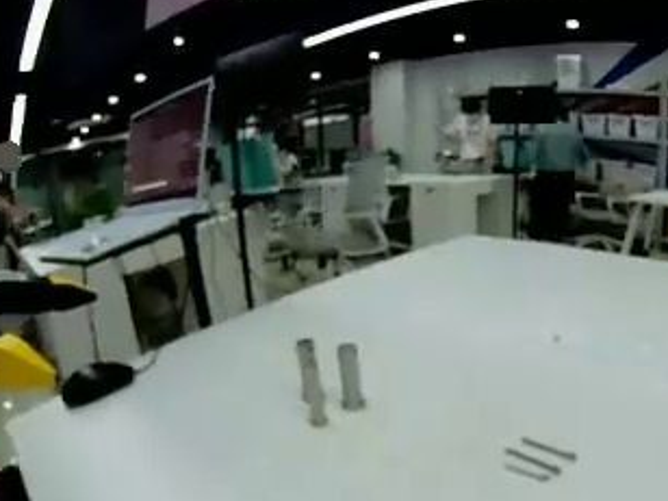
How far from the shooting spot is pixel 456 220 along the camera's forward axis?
12.181ft

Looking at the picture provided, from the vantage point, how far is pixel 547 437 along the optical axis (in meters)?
0.339

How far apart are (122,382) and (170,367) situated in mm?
72

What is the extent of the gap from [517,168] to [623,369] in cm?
376.8

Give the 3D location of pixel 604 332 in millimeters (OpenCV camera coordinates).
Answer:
(361, 102, 536)

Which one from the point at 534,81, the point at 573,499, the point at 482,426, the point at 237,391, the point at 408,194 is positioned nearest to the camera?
the point at 573,499

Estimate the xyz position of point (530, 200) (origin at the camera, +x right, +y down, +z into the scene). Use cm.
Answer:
(192.5, -55.2, 430.7)

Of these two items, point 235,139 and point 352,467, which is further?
point 235,139

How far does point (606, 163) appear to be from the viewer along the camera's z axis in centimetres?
462.2

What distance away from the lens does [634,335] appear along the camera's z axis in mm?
517

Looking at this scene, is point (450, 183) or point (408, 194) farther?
point (408, 194)

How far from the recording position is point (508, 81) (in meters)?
5.607

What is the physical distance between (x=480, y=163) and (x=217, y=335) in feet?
14.353

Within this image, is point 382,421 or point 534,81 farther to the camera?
point 534,81

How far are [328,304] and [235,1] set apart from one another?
4441 millimetres

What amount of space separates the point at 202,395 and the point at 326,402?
0.154 m

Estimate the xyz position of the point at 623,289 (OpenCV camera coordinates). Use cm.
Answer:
(51.9, 5.5, 71.4)

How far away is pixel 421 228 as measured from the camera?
387.8 cm

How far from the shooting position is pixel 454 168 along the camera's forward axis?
15.840 ft

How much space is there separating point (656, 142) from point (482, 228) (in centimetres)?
240.4

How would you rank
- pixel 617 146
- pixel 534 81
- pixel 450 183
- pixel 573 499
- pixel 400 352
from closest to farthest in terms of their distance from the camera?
pixel 573 499 < pixel 400 352 < pixel 450 183 < pixel 617 146 < pixel 534 81

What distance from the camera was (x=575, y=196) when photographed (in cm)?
453.8

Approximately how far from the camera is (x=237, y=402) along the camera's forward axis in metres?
0.476
